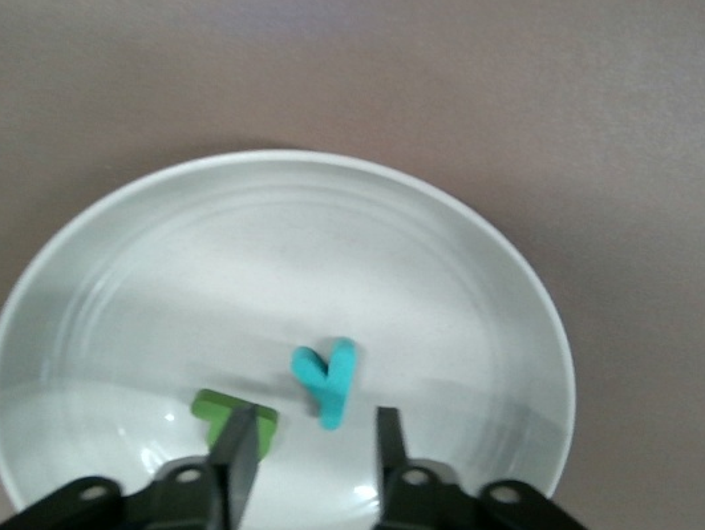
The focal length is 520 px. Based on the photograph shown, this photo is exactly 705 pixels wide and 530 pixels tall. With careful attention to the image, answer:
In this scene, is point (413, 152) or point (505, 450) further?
point (505, 450)

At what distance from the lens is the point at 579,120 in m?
0.17

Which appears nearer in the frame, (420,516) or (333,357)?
(420,516)

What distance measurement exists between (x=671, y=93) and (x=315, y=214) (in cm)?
12.4

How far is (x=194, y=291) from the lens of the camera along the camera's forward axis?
0.18 meters

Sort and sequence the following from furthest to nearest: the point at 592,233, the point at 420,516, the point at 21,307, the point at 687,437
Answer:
the point at 687,437
the point at 592,233
the point at 21,307
the point at 420,516

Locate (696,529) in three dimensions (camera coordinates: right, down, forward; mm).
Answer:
(153, 118, 230)

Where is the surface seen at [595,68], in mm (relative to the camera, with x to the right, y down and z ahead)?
(79, -64, 164)

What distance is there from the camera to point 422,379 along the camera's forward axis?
0.631 feet

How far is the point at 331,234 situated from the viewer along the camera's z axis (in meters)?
0.17

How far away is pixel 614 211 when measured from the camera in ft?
0.59

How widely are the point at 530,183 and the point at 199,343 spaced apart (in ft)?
0.42

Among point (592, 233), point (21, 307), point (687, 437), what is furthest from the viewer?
point (687, 437)

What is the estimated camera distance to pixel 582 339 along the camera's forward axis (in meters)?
0.20

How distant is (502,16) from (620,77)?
4.5cm

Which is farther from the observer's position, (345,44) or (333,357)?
(333,357)

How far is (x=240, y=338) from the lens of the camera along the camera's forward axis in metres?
0.18

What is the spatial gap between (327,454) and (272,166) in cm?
11.7

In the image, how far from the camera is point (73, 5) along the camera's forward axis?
150mm

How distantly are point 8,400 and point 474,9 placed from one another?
0.20 metres

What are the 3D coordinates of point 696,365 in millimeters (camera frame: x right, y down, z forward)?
(136, 40, 202)

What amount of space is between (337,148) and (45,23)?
0.314ft

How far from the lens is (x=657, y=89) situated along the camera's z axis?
16.7 centimetres
